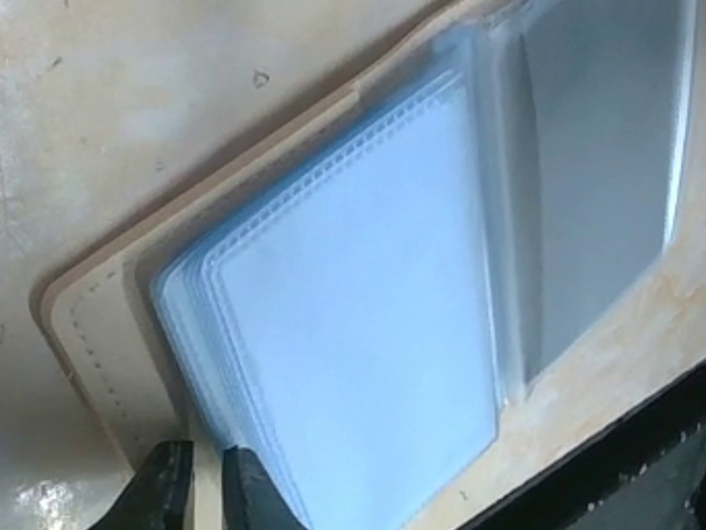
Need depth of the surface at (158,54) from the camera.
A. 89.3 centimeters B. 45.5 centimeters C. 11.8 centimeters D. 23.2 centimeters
C

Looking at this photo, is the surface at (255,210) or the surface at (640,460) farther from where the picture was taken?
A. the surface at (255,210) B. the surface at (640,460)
B

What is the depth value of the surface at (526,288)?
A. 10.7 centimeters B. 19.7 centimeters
B

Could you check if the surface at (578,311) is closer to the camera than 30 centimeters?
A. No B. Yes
B

